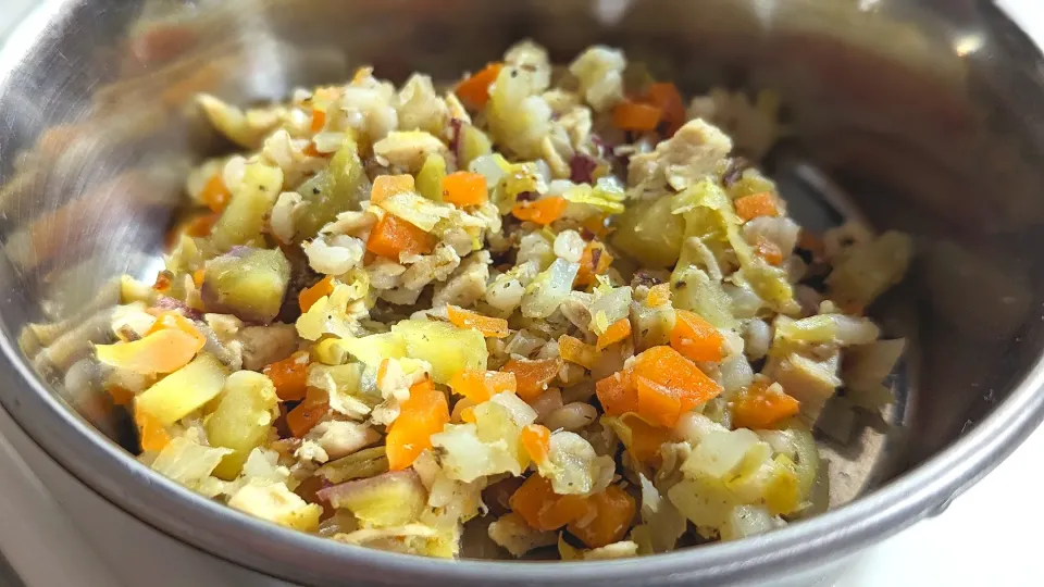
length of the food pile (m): 0.11
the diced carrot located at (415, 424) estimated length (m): 0.01
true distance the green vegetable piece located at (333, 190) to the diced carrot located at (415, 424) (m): 0.04
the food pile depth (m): 0.17
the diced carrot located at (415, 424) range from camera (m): 0.15
